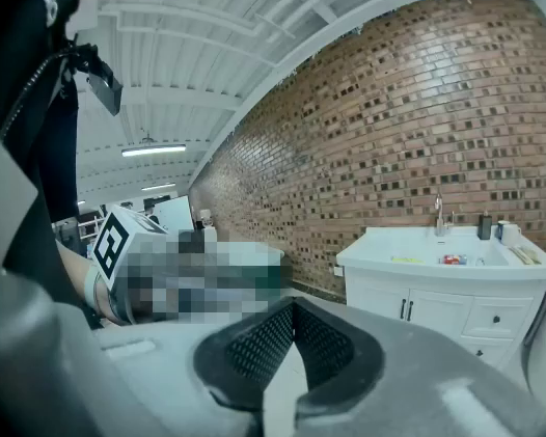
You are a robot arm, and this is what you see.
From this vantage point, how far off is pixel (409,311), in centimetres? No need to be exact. In this image, the depth of pixel (409,311) is roughly 50 centimetres.
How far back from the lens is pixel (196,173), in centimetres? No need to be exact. Pixel (196,173) sits 469 centimetres from the camera.
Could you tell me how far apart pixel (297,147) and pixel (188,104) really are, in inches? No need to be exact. The Euclidean distance from pixel (297,147) to pixel (188,104) measures 67 inches.
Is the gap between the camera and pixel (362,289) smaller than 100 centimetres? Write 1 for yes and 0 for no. 1
